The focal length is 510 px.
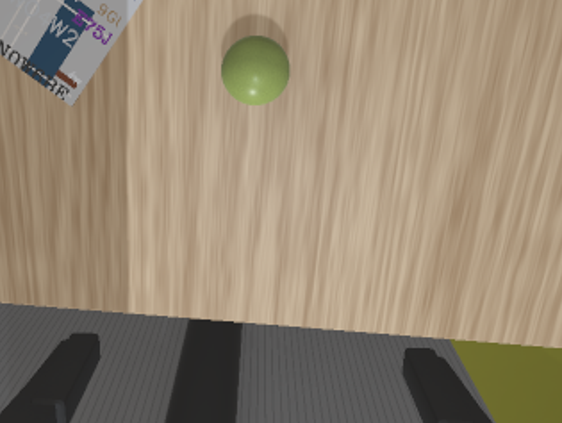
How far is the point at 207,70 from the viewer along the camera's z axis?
1.004 feet

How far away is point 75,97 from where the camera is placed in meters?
0.31

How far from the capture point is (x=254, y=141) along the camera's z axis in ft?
1.07

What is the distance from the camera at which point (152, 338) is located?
0.86m

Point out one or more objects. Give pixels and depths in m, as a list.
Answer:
- ball (256, 70): 0.269 m

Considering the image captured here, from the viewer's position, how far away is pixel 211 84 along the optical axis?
1.015 feet

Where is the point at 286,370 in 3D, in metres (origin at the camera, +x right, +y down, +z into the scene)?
(0.006, 0.248, 0.829)

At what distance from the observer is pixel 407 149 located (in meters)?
0.33

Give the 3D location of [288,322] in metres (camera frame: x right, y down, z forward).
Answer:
(0.004, 0.079, 0.378)

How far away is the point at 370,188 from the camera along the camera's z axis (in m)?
0.34

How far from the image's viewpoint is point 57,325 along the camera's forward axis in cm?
86.3
